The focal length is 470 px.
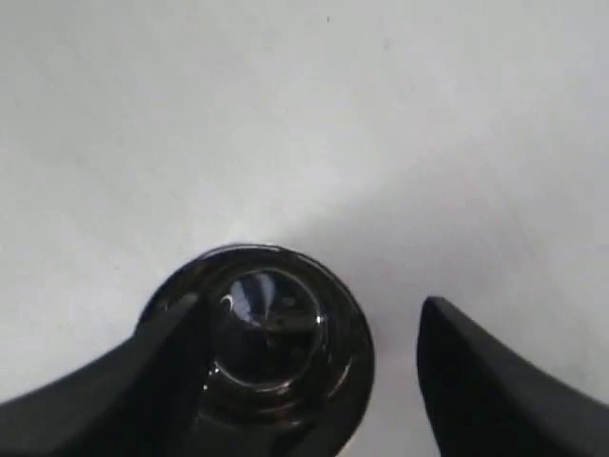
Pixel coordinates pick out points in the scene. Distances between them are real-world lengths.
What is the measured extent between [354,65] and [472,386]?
164 mm

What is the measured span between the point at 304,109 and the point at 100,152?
0.310 feet

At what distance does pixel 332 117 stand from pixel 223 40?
0.061 m

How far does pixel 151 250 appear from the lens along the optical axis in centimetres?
21.2

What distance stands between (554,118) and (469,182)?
0.163ft

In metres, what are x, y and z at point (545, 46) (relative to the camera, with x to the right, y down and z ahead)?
(0.113, -0.076, 0.220)

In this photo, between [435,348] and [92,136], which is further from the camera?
[92,136]

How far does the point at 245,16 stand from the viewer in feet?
0.709

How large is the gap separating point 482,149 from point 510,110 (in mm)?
22

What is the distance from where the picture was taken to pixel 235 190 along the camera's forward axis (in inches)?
8.40

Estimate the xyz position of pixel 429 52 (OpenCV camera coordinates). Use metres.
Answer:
(0.058, -0.073, 0.218)

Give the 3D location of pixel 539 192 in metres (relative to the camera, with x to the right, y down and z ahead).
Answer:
(0.109, -0.008, 0.218)

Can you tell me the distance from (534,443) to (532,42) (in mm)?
205

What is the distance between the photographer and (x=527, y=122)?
21.9 cm

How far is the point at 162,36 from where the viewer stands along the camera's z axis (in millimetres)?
215

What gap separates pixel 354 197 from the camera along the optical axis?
0.215m

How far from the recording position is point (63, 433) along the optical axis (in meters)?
0.056

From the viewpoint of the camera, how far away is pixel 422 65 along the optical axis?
0.715ft

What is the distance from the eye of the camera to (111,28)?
0.215m

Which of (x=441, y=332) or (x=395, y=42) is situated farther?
(x=395, y=42)

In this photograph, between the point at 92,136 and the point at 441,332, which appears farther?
the point at 92,136
